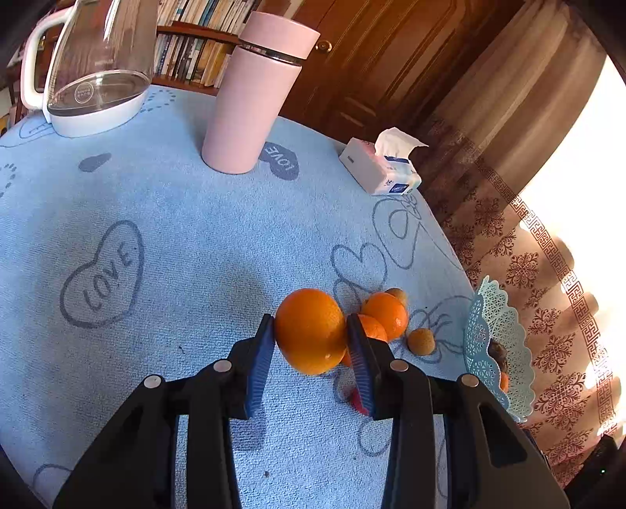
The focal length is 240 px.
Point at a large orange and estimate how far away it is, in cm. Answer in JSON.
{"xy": [309, 324], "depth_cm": 10.4}
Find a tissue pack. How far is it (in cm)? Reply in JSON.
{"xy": [379, 174], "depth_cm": 32.1}
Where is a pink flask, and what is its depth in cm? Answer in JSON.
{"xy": [264, 67], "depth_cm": 14.4}
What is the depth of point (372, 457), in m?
0.125
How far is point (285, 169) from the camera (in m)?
0.275
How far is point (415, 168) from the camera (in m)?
0.881
